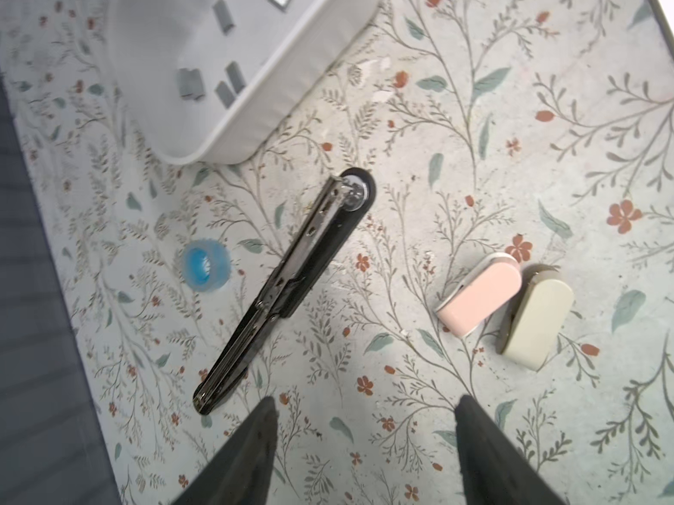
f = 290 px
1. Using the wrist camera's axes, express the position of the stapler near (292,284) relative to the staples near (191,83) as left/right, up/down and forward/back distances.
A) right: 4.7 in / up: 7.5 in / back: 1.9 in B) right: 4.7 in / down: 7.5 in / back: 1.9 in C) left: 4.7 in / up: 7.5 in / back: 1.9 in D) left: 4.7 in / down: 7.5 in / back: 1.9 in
B)
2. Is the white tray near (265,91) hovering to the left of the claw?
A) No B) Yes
B)
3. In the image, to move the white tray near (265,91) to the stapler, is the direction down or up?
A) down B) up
A)
